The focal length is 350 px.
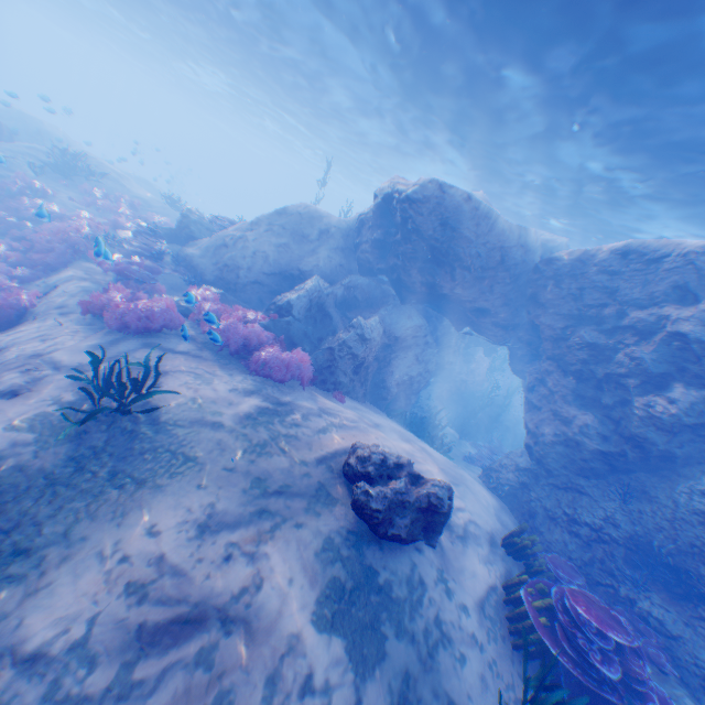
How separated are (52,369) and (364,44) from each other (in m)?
15.9

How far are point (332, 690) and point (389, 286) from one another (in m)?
11.7

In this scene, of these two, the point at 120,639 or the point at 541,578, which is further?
the point at 541,578

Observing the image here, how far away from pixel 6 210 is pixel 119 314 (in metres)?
11.3

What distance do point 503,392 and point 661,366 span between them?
1509 centimetres

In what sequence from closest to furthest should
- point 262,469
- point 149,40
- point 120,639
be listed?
point 120,639 < point 262,469 < point 149,40

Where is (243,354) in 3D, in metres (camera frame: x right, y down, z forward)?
(-2.77, 0.04, 9.01)

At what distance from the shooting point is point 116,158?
55375 mm

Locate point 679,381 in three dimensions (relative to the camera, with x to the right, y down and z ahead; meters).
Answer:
(7.49, 0.67, 8.09)

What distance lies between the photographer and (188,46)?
26.9 metres

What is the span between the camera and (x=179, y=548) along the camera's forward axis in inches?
170

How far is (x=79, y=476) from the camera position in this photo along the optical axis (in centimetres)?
482

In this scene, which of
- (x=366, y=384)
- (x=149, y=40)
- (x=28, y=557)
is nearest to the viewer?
(x=28, y=557)

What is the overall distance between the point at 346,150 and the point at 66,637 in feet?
118

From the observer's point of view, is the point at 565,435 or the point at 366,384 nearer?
the point at 565,435

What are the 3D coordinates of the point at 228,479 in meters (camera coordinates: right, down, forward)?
(-1.84, 1.89, 5.24)

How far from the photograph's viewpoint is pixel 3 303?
866cm

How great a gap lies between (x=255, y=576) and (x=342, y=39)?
1873 centimetres

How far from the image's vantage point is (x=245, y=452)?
5848mm

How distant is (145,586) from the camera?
3961 mm

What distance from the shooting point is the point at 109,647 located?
139 inches

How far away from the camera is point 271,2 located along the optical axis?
48.2 ft
